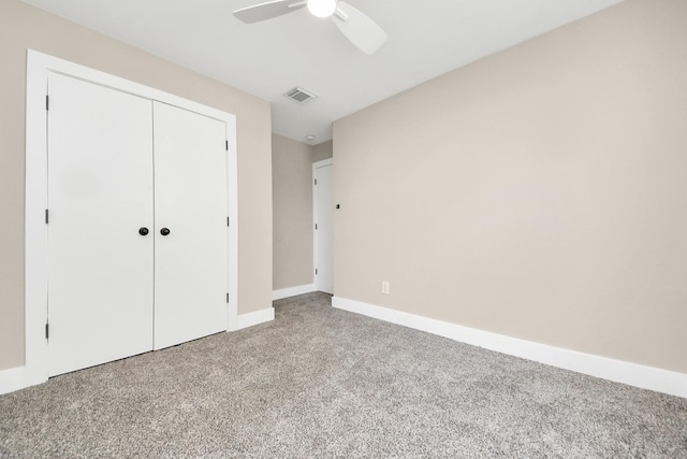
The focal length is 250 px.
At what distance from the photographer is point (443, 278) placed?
2361mm

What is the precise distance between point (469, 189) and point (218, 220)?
2335mm

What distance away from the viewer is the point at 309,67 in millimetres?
2213

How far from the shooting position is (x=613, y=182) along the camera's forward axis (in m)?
1.62

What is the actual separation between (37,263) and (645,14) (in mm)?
4074

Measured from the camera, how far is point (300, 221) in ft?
13.3

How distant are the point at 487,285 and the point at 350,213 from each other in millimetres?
1668

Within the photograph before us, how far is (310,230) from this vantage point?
4.19 m

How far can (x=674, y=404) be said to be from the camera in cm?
137

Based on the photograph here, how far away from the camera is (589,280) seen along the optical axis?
5.51 feet

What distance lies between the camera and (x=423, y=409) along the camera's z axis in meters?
1.36

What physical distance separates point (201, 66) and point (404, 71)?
5.91ft

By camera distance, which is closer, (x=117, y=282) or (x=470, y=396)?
(x=470, y=396)

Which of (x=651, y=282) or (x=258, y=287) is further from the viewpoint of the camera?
(x=258, y=287)

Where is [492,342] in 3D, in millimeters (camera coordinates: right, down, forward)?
(1216, 922, 2061)

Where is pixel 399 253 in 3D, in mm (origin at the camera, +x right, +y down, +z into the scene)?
(601, 252, 2688)

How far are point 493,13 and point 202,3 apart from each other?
6.16 ft

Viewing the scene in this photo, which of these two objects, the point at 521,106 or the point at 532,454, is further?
the point at 521,106

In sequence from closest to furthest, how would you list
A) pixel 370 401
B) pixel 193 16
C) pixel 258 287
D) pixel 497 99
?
pixel 370 401
pixel 193 16
pixel 497 99
pixel 258 287

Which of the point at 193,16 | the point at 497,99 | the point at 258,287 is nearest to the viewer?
the point at 193,16

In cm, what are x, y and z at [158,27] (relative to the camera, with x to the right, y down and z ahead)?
(-131, -143, 179)

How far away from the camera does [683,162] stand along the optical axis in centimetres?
144

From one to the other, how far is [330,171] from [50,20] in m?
2.92
